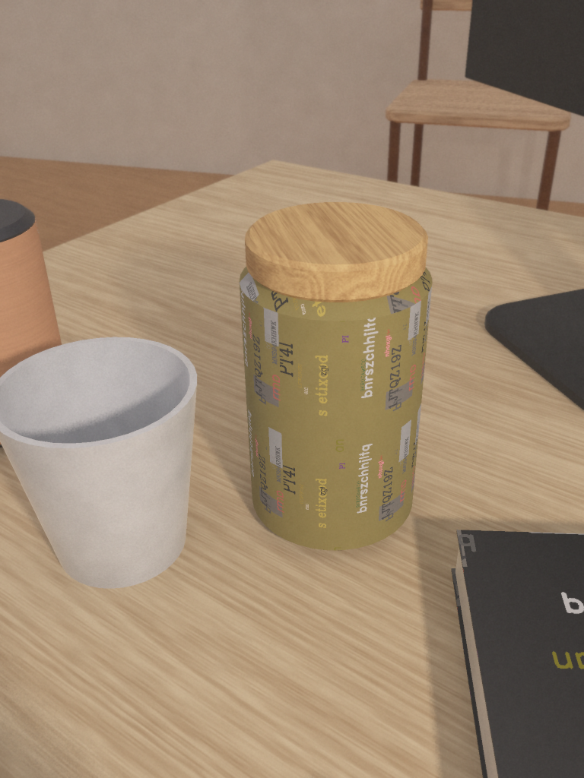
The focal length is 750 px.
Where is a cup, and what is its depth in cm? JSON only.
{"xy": [113, 482], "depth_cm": 28.7}
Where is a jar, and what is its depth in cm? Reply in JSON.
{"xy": [334, 369], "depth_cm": 28.7}
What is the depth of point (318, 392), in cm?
29.4
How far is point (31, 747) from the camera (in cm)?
26.7
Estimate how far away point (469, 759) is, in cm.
26.1
